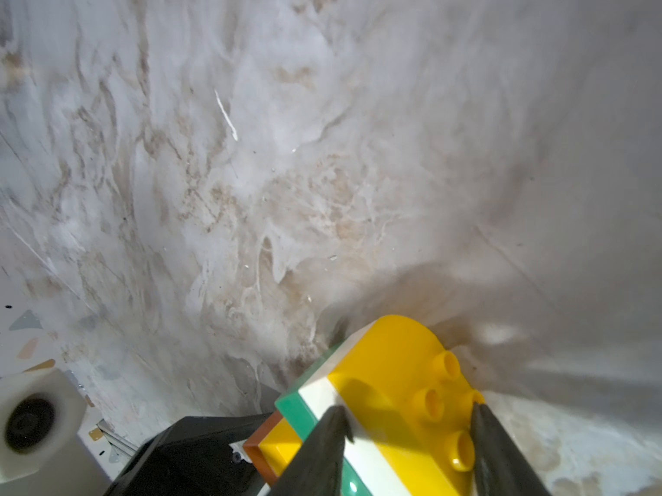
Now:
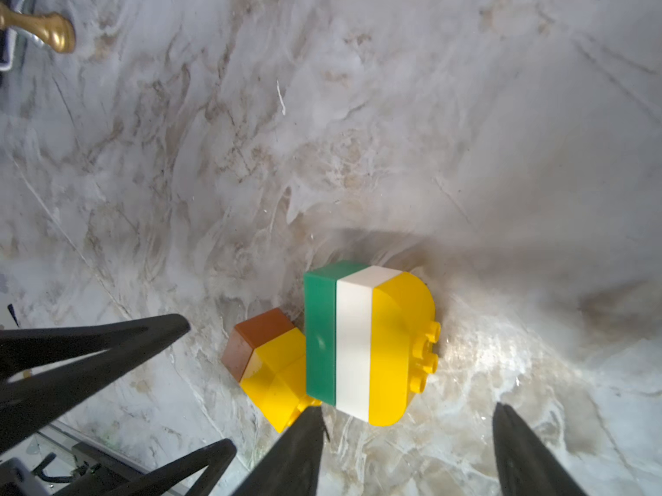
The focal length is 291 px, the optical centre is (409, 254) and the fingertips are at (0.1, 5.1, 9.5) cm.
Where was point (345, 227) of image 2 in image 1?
[350, 289]
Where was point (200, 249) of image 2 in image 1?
[190, 305]
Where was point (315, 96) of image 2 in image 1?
[270, 109]
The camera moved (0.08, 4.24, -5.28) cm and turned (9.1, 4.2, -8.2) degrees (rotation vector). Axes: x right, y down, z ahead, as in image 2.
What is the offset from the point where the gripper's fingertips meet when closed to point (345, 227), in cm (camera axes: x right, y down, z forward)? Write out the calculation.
Match in image 1: (350, 289)
Lens distortion: small
With the camera's turn undone = (350, 289) rotated by (-9.1, -4.2, 8.2) degrees = (317, 327)
Disparity in y = 327 - 227 = 100 px
Pixels from centre = 327 - 254 = 73 px
Depth = (focal length * move down - pixels from centre * move ahead) / disparity = (291 * 4.24 - 73 * (-5.28)) / 100 = (1233.84 - (-385.44)) / 100 = 1619.28 / 100 = 16.2 cm
Right of the camera = (x - centre x) * depth / focal length = (345 - 409) * 16.2 / 291 = -3.6 cm
Down from the camera = (y - centre y) * depth / focal length = (227 - 254) * 16.2 / 291 = -1.5 cm
Offset = (right, down, depth) - fingertips = (-3.6, -1.5, 16.2) - (0.1, 5.1, 9.5) = (-3.7, -6.6, 6.7) cm
If I closed now, would that point be between the fingertips? no
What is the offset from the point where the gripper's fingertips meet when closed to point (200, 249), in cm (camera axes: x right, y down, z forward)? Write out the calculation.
Match in image 1: (190, 305)
Lens distortion: small
With the camera's turn undone = (190, 305) rotated by (-9.1, -4.2, 8.2) degrees = (137, 322)
Disparity in y = 322 - 249 = 73 px
Pixels from centre = 322 - 254 = 68 px
Depth = (focal length * move down - pixels from centre * move ahead) / disparity = (291 * 4.24 - 68 * (-5.28)) / 73 = (1233.84 - (-359.04)) / 73 = 1592.88 / 73 = 21.8 cm
Right of the camera = (x - centre x) * depth / focal length = (200 - 409) * 21.8 / 291 = -15.7 cm
Down from the camera = (y - centre y) * depth / focal length = (249 - 254) * 21.8 / 291 = -0.4 cm
Offset = (right, down, depth) - fingertips = (-15.7, -0.4, 21.8) - (0.1, 5.1, 9.5) = (-15.8, -5.5, 12.3) cm
If I closed now, would that point be between the fingertips? no
